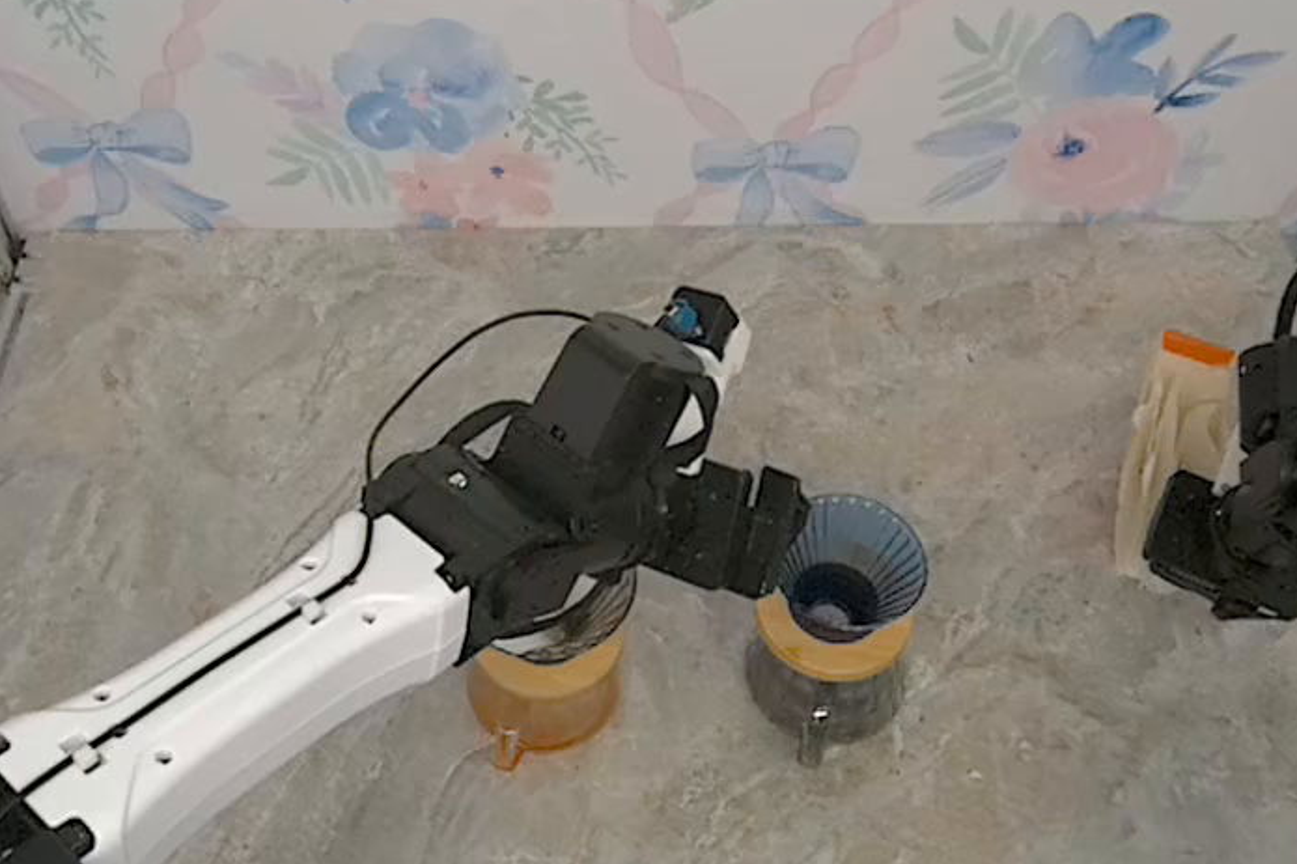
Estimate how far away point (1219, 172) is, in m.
1.214
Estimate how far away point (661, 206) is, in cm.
124.5
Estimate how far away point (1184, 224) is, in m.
1.254
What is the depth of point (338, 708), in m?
0.528
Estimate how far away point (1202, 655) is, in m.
0.984
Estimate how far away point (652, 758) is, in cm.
93.2
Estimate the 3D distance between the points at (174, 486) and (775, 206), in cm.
56.9
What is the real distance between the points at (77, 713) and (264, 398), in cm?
66.6
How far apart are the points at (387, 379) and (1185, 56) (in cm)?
69.7
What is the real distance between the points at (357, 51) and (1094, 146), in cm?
63.0
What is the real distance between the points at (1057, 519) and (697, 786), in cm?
35.1
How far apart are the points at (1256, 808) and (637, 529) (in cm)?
52.3
